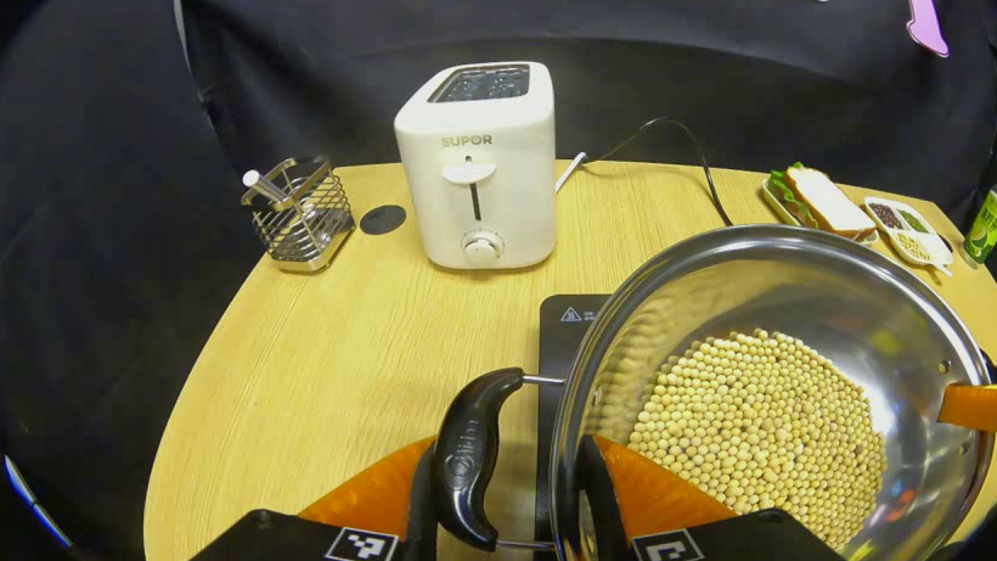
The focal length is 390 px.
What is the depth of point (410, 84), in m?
0.459
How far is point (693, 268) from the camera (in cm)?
17.8
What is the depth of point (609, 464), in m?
0.111
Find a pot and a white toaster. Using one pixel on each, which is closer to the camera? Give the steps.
Pot: at (777, 278), depth ≈ 19.3 cm
White toaster: at (474, 122), depth ≈ 23.8 cm
Compare the depths: 19.3 < 23.8
Answer: pot
